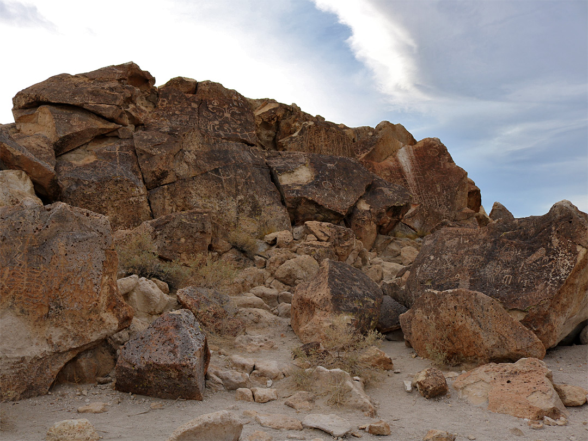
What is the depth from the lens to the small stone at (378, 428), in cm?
298.4
